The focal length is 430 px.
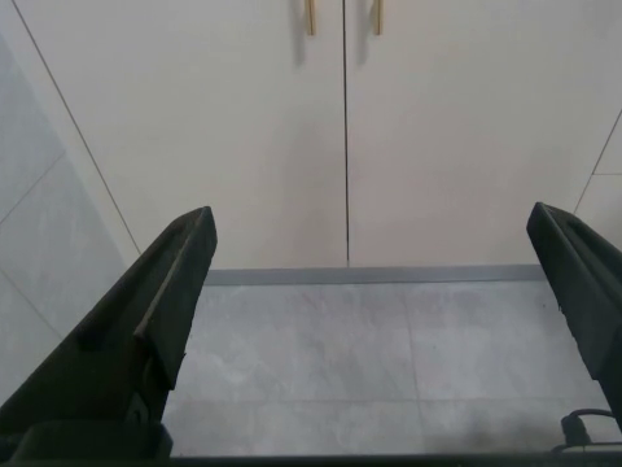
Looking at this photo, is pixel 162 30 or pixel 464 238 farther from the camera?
pixel 464 238

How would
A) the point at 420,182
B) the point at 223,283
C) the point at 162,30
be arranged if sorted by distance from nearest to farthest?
the point at 162,30 → the point at 420,182 → the point at 223,283

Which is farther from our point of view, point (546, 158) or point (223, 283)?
point (223, 283)

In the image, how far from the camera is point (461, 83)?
0.60 m

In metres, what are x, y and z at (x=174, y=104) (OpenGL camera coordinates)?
(-0.202, 0.194, -0.647)

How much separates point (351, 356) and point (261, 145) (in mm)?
467

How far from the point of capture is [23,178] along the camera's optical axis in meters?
0.62

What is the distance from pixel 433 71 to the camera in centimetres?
58.8

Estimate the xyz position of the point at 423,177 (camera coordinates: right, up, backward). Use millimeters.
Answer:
(198, 99, -719)

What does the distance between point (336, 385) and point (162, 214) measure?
46.9 centimetres

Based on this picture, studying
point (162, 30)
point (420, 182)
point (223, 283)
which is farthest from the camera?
point (223, 283)

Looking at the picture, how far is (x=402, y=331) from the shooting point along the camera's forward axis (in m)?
0.90

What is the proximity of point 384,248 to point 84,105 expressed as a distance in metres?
0.57

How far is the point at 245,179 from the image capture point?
0.74m

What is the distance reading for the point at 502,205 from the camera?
0.76m

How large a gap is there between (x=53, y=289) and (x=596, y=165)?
3.004ft

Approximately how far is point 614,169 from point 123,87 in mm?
812

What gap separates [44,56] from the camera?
1.984ft

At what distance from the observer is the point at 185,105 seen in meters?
0.65

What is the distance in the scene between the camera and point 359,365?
2.796 ft

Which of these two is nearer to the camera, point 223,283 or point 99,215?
point 99,215

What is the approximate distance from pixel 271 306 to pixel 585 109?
2.384 feet

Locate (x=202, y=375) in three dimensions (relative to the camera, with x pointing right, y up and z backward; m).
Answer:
(-0.217, -0.288, -0.868)
